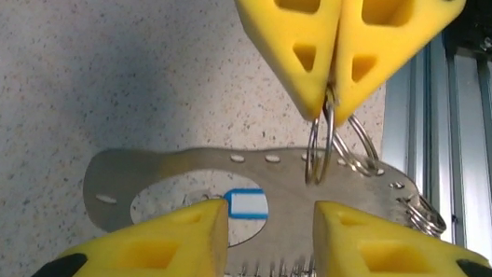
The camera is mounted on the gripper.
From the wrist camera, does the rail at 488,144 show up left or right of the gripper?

Should be right.

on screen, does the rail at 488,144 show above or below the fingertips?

In the picture, the rail at 488,144 is above the fingertips.

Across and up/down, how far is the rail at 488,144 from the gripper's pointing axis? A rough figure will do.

It's 0.18 m to the right and 0.11 m down in the gripper's frame.

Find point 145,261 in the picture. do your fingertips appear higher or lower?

In the picture, the fingertips appear higher than point 145,261.

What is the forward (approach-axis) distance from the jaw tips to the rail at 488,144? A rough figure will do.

0.18 m.

